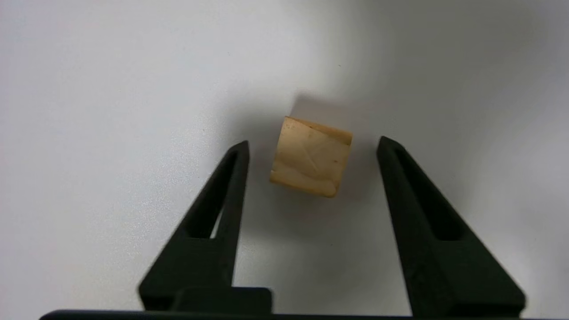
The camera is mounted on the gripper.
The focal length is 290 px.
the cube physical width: 2.6 centimetres
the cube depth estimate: 10.4 centimetres
